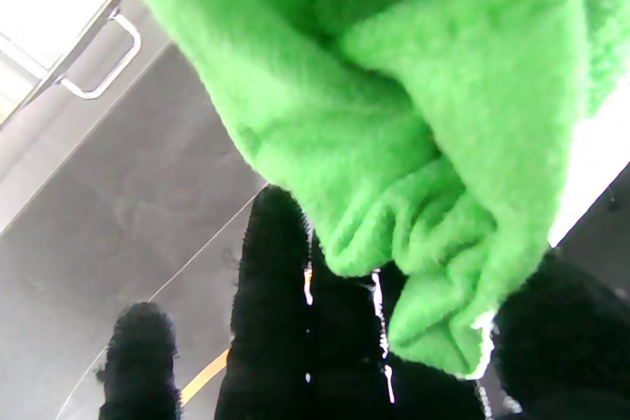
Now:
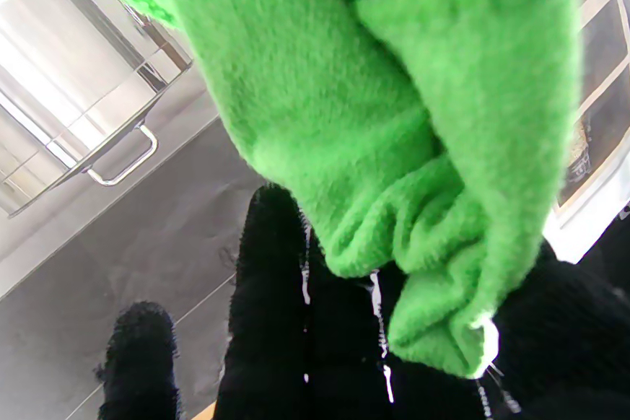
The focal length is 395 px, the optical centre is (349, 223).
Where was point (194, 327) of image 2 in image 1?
[216, 258]
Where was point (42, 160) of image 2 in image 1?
[4, 71]
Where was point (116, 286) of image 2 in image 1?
[123, 219]
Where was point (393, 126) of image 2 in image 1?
moved
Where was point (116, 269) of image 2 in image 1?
[119, 200]
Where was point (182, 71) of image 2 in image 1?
out of view
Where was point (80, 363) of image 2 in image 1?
[99, 304]
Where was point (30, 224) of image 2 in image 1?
[9, 153]
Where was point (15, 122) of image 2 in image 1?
out of view
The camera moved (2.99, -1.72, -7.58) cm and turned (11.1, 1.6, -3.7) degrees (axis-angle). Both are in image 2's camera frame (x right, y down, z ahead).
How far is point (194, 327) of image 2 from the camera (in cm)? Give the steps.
Match in image 1: (216, 258)
Lens distortion: small
Corrected for the turn = (216, 258) rotated by (-11.1, -1.6, 3.7) degrees = (194, 329)
Disparity in y = 329 - 327 = 2 px, too small to triangulate
Depth ≈ 56.2 cm
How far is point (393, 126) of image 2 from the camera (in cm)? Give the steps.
Match in image 1: it moved, so can't triangulate
Depth ≈ 7.1 cm
